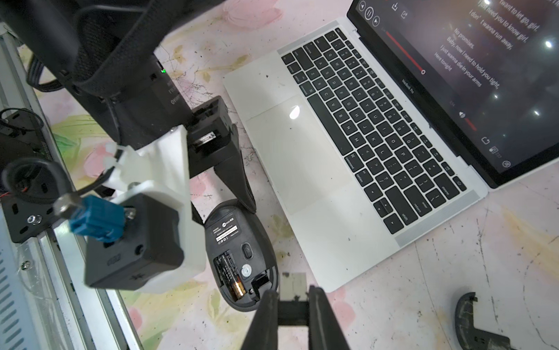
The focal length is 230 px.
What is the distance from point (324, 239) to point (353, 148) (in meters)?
0.110

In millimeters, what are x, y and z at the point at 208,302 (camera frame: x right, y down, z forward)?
(-77, 130, 264)

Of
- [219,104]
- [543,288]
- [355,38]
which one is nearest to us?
[219,104]

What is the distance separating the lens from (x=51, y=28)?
13.2cm

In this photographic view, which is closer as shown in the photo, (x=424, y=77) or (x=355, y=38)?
(x=424, y=77)

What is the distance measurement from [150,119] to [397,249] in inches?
9.95

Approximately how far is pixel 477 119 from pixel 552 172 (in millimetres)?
111

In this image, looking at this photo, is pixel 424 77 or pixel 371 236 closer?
pixel 371 236

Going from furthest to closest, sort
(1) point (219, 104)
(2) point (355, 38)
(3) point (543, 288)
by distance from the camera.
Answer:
1. (2) point (355, 38)
2. (3) point (543, 288)
3. (1) point (219, 104)

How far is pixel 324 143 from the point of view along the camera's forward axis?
0.961ft

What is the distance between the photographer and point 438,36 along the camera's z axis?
252mm

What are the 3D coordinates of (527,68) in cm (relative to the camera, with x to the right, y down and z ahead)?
(22.8, -9.1, 19.8)

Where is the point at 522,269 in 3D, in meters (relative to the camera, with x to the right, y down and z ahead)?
(0.249, 0.090, 0.227)

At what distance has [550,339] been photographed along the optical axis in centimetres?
20.8

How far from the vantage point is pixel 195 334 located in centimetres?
25.7

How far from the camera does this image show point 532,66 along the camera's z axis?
19.5 cm

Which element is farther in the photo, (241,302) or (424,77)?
(424,77)

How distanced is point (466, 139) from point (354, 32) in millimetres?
210

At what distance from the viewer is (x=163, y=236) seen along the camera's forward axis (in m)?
0.117

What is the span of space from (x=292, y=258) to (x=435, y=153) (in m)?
0.203

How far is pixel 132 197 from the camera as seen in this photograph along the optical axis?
0.126 metres

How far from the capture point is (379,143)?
28.1cm

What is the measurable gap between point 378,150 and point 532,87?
144mm
